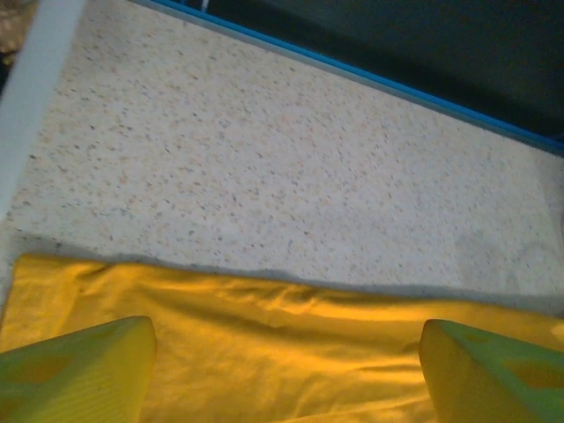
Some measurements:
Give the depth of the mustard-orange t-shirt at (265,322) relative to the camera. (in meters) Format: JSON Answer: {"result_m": 0.281}
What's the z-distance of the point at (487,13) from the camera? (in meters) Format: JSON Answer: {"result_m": 0.291}
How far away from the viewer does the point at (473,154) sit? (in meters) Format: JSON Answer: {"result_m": 0.410}
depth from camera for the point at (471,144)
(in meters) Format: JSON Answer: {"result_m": 0.411}
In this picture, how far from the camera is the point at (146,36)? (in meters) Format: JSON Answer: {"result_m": 0.282}
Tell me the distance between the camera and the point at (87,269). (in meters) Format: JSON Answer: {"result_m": 0.237}
